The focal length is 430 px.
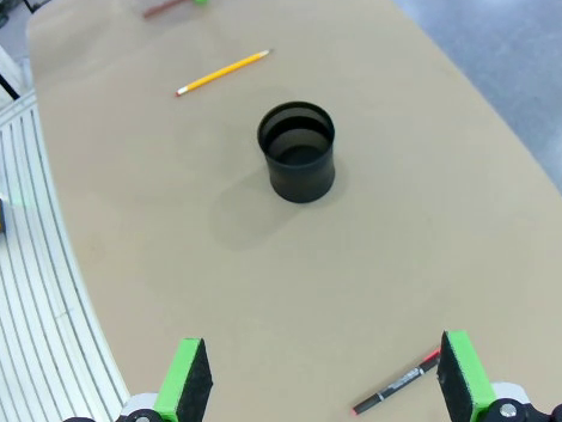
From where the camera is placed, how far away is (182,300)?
1.650 ft

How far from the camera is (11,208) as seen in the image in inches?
29.25

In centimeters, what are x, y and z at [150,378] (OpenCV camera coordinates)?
(-15.8, 19.5, 47.2)

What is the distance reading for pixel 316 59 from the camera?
613mm

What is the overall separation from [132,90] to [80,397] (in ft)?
1.607

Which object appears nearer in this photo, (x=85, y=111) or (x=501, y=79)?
(x=85, y=111)

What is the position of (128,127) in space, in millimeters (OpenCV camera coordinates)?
(-225, -123, 606)

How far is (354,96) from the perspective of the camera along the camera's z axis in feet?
1.908

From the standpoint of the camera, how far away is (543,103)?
63.74 inches

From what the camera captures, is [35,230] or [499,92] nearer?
[35,230]

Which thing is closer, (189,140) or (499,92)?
(189,140)

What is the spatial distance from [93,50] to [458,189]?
63.1cm

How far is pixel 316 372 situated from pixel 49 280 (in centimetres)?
50.0

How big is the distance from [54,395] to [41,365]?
2.22 inches

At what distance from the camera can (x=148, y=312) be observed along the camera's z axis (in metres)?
0.502

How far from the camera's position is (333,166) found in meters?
0.502

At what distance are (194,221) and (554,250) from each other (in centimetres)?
45.7

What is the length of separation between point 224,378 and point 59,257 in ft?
1.350

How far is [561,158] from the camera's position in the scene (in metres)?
1.511

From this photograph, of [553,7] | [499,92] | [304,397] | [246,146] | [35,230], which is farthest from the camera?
[553,7]

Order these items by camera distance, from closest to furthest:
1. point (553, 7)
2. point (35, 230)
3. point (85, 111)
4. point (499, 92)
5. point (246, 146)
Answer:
point (246, 146), point (85, 111), point (35, 230), point (499, 92), point (553, 7)

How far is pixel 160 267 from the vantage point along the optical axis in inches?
20.54

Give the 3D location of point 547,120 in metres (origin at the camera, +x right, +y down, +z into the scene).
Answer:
(1.129, -0.400, 1.587)
